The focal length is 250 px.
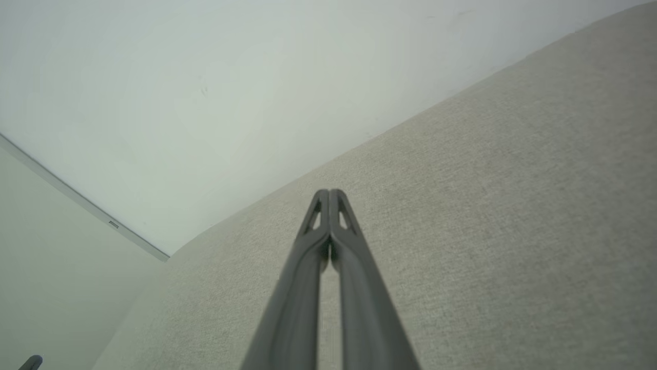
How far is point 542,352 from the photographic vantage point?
0.410 feet

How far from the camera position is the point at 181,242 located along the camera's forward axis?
984 mm

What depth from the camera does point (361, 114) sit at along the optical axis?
0.590m

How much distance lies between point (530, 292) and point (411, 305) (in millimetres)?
74

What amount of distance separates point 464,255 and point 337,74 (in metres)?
0.470

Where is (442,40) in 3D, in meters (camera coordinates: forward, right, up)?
(0.484, 0.226, 0.276)

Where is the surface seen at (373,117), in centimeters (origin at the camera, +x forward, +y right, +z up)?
(59.0, 11.0, 15.0)

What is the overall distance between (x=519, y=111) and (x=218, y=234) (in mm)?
557

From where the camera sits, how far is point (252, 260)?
1.170ft

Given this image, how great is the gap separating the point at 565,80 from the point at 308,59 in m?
0.435

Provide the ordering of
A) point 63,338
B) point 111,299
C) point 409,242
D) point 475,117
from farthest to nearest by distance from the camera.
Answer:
point 111,299, point 63,338, point 475,117, point 409,242

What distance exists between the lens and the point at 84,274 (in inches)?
34.22

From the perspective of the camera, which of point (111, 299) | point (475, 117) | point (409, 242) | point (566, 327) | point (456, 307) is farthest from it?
point (111, 299)

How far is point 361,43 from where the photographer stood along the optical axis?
0.507 m

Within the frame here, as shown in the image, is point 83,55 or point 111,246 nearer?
point 83,55

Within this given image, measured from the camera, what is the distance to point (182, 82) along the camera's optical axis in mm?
604

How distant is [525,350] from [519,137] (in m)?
0.185

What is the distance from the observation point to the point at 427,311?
0.561 feet

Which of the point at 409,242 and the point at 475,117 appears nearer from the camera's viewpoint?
the point at 409,242

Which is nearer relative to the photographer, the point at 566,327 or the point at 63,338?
the point at 566,327

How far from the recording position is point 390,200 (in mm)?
273

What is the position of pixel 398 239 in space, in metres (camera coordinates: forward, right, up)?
(0.228, 0.065, -0.053)

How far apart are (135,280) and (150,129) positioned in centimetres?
63.1
